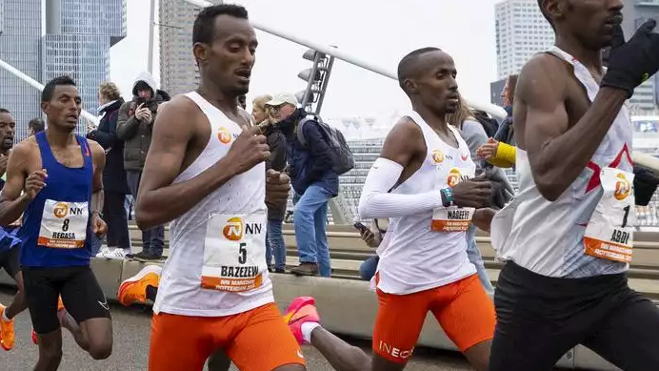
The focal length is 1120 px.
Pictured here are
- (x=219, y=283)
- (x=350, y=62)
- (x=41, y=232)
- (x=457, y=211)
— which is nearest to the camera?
(x=219, y=283)

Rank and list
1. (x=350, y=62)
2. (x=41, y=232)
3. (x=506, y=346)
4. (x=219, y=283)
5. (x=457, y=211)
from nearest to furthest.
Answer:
(x=506, y=346), (x=219, y=283), (x=457, y=211), (x=41, y=232), (x=350, y=62)

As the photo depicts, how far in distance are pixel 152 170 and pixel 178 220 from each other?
264 mm

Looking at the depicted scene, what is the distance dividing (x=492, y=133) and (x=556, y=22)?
19.8 feet

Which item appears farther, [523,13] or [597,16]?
[523,13]

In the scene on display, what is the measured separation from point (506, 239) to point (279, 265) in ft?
25.4

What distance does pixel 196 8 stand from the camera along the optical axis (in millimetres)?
28002

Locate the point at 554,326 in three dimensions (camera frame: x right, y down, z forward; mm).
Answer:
(717, 449, 3511)

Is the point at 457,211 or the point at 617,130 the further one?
the point at 457,211

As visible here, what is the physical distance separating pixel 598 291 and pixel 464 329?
1.43m

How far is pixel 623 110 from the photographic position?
12.0 ft

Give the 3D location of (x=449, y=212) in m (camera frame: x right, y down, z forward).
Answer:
(0.55, 0.12, 5.15)

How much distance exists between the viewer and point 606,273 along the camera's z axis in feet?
11.7

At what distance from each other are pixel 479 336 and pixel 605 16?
1768 millimetres

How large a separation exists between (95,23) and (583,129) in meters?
47.0

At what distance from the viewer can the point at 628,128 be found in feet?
12.2

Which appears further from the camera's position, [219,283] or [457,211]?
[457,211]

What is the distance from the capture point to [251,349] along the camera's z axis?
13.6 ft

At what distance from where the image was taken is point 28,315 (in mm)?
12912

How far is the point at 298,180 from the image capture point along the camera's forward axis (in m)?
10.8

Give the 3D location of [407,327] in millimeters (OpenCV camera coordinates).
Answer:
(354, 648, 5089)

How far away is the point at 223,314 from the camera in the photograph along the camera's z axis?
4224mm

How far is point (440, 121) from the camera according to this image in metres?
5.41
